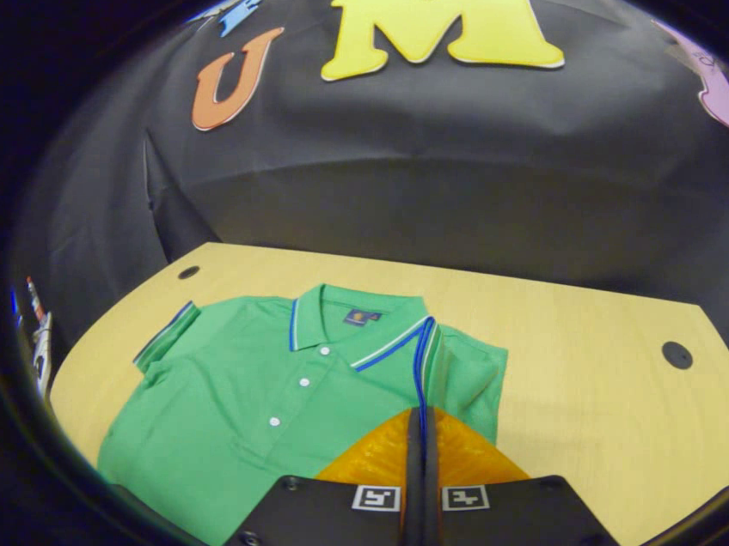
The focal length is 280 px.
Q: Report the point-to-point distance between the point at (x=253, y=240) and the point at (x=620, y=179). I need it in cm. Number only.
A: 66.4
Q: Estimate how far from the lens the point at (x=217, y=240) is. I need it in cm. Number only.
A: 63.1
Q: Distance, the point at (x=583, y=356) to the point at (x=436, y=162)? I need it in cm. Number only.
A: 32.2
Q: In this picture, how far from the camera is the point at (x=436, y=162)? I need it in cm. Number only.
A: 33.2
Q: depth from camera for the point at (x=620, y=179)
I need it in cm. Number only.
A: 21.5
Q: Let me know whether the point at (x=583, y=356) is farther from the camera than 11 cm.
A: yes
